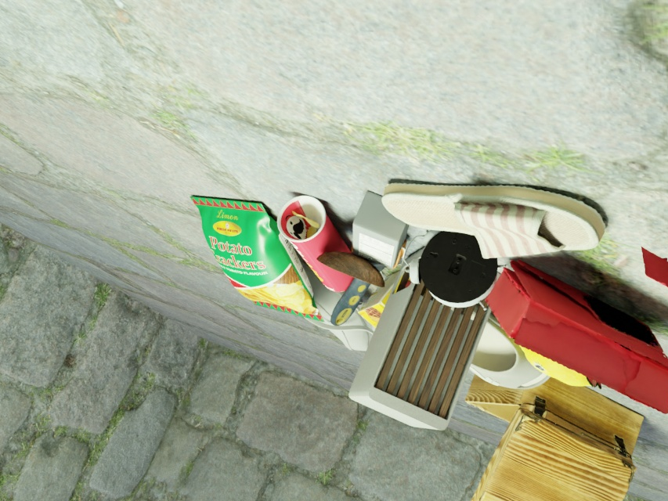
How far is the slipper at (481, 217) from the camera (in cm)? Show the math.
Edges: (386, 210), (606, 220)
Actual size across the view ≈ 23.8 cm
Size in pixels = √((606 - 386)² + (220 - 210)²) = 220 px
Focal length ≈ 720 px
Depth = focal length × actual size / size in pixels = 720 × 23.8 / 220 = 77.9 cm
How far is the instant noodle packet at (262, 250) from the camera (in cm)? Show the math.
Edges: (191, 196), (320, 317)
Actual size across the view ≈ 30.6 cm
Size in pixels = √((320 - 191)² + (317 - 196)²) = 177 px
Depth = focal length × actual size / size in pixels = 720 × 30.6 / 177 = 124.5 cm
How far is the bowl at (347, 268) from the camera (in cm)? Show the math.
Edges: (318, 257), (384, 284)
Actual size across the view ≈ 10.0 cm
Size in pixels = √((384 - 318)² + (284 - 257)²) = 71 px
Depth = focal length × actual size / size in pixels = 720 × 10.0 / 71 = 101.4 cm
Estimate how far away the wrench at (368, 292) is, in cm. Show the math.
Edges: (333, 324), (403, 265)
Actual size across the view ≈ 14.6 cm
Size in pixels = √((403 - 333)² + (324 - 265)²) = 92 px
Depth = focal length × actual size / size in pixels = 720 × 14.6 / 92 = 114.3 cm
